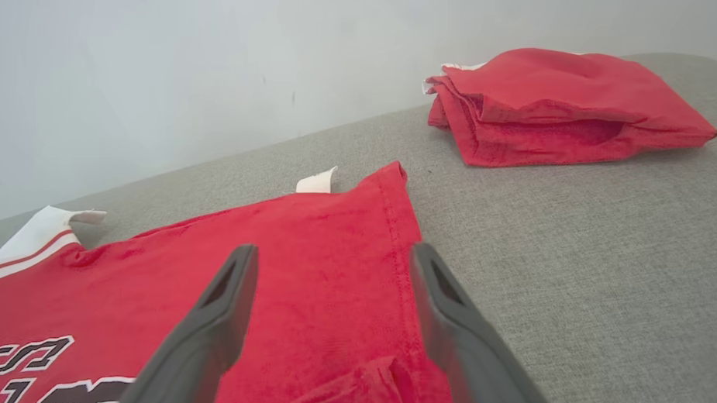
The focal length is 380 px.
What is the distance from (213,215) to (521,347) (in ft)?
0.677

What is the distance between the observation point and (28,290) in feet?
0.779

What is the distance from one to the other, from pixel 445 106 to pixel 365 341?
6.59 inches

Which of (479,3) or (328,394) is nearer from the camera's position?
(328,394)

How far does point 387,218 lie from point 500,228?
0.058m

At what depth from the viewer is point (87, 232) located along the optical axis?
0.295 m

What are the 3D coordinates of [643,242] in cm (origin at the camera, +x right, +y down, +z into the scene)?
(12.9, 1.9, 17.3)

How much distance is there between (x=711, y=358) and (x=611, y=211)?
7.9cm

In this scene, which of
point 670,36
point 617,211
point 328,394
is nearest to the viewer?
point 328,394

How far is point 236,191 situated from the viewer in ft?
0.962

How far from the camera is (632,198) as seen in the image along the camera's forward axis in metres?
0.195

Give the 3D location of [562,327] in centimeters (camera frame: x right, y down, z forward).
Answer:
(8.1, 5.0, 15.2)

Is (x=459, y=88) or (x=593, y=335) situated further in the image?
(x=459, y=88)

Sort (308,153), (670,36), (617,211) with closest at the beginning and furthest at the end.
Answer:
(617,211) → (308,153) → (670,36)

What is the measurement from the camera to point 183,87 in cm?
50.7

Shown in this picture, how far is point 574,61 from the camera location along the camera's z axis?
273 millimetres

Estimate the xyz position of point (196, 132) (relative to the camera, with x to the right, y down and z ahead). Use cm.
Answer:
(-23.2, -9.8, 54.0)

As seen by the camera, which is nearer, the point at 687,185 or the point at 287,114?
the point at 687,185

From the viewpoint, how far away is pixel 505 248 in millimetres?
188

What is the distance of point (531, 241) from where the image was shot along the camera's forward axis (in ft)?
0.617

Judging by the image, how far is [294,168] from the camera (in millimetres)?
303

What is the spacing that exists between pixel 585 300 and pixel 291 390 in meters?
0.126

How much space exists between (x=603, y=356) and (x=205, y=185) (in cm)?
29.3
